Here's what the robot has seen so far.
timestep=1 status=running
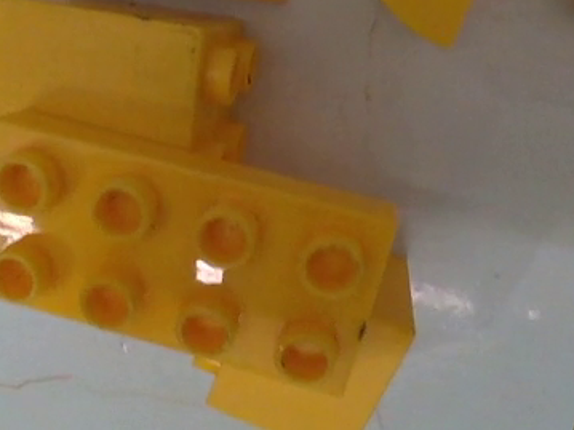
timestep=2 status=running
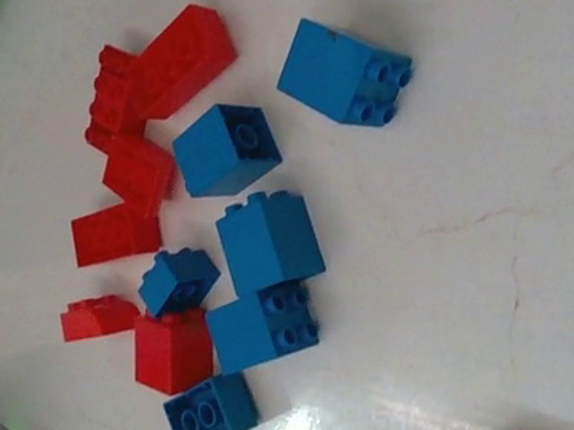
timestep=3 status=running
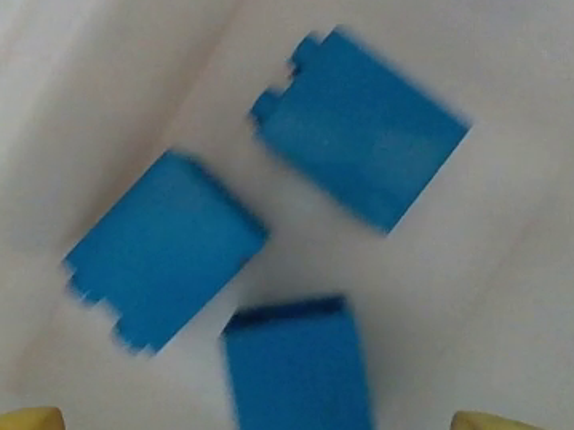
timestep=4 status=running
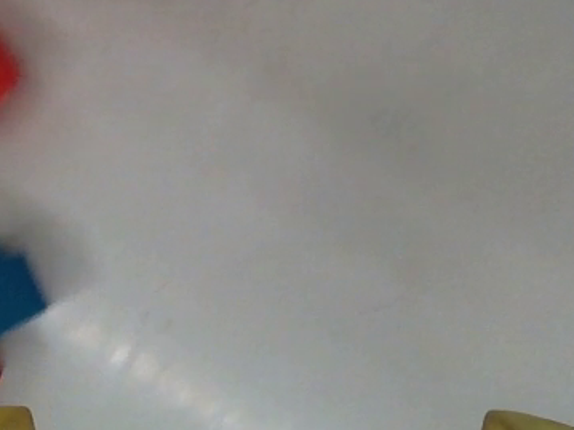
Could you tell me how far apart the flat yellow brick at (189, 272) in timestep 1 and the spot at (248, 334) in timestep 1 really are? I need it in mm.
approx. 14 millimetres
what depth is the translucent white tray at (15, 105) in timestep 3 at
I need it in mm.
approx. 101 millimetres
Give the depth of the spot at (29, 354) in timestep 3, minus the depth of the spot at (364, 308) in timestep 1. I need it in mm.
78 millimetres
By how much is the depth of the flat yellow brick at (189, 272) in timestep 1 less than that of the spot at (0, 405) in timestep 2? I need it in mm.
441 millimetres
